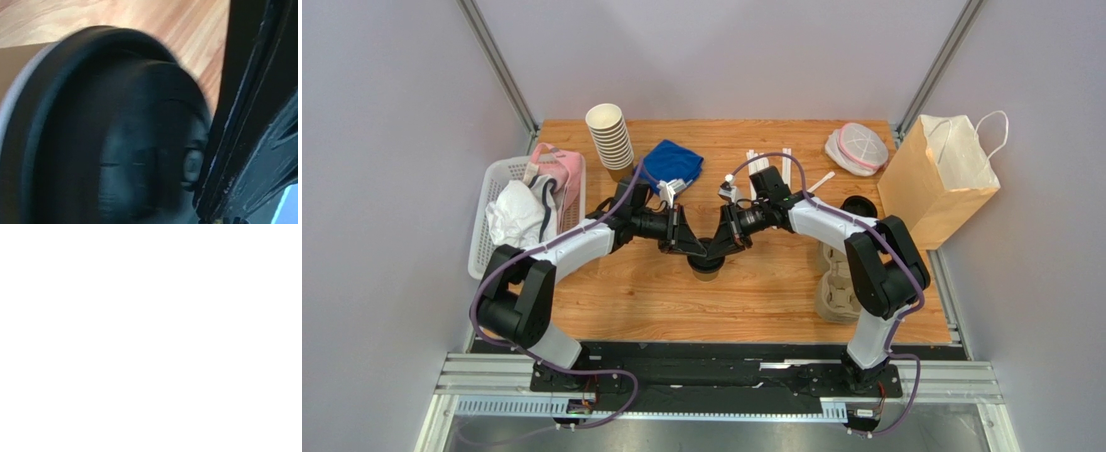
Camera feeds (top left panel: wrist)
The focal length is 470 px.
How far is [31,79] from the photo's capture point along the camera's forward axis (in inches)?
5.15

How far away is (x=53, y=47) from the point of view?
0.458 feet

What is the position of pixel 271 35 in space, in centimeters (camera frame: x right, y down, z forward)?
(3.4, -2.1, 12.7)

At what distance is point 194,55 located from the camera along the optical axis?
358 millimetres

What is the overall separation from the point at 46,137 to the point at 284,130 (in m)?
0.07

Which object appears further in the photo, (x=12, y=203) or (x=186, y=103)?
(x=186, y=103)

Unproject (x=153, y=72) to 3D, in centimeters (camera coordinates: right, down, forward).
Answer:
(0.2, -1.1, 13.9)

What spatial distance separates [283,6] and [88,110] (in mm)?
59

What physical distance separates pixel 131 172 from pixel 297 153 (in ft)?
0.18

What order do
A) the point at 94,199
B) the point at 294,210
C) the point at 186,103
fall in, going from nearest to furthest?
the point at 94,199 → the point at 186,103 → the point at 294,210

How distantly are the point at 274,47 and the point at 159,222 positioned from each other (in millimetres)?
64

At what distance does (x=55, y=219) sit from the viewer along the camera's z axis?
127 mm

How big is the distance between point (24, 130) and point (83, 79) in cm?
2.2

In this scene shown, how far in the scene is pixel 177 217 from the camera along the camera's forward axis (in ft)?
0.50

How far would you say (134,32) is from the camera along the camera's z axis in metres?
0.15

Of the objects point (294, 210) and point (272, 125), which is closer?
point (272, 125)

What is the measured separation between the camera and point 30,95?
0.419 feet

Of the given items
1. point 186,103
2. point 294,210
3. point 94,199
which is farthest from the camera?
point 294,210

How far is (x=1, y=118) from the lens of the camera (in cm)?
12.9

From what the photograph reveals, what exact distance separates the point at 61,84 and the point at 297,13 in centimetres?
6.4

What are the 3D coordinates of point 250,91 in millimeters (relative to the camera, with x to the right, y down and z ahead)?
(29, -6, 132)

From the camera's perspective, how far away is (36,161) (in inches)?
5.01
